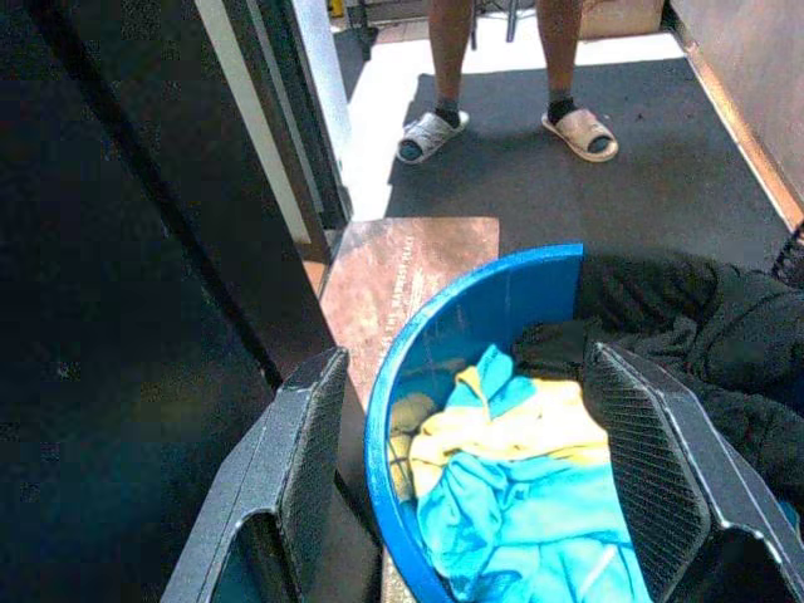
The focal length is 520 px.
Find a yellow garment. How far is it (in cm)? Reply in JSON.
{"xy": [550, 423], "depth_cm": 40.5}
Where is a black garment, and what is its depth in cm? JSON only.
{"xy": [721, 325], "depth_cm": 35.8}
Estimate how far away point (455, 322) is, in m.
0.409
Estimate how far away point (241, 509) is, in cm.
6.9
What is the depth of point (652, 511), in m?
0.083
